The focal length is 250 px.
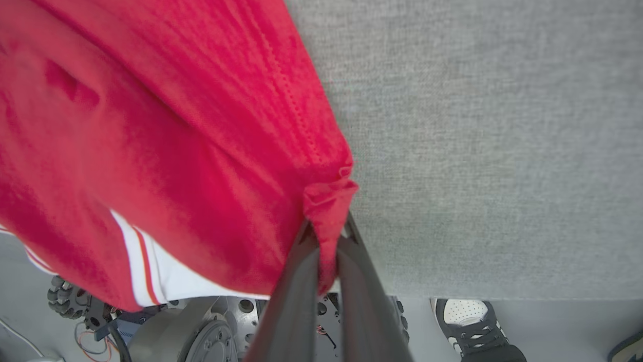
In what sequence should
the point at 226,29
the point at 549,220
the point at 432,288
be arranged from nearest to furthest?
the point at 226,29, the point at 549,220, the point at 432,288

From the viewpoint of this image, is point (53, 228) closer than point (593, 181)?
No

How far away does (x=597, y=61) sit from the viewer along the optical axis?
0.287 feet

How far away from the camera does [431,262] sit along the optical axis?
0.127 meters

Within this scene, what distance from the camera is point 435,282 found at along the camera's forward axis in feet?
0.430

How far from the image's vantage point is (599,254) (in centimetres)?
11.3

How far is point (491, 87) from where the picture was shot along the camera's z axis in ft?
0.312

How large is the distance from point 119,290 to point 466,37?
0.223m

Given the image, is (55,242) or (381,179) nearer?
(381,179)

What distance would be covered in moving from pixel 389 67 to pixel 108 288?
20.1 cm

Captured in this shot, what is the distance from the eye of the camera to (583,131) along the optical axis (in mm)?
96

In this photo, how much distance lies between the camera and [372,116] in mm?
104

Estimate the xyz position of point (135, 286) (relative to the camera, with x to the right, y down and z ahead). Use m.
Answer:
(-0.110, 0.062, 0.145)

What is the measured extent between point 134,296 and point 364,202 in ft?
0.494

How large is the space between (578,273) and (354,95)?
0.452 ft

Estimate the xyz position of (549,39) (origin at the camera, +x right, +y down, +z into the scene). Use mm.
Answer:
(82, -51, 87)

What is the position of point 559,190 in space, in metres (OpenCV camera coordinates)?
(0.102, 0.004, 0.106)

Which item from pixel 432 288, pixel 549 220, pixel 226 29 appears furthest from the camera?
pixel 432 288

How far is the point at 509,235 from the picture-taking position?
11.6cm

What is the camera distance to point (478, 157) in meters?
0.105

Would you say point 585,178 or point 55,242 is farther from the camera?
point 55,242

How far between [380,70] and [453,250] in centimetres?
9.0

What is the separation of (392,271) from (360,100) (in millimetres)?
87
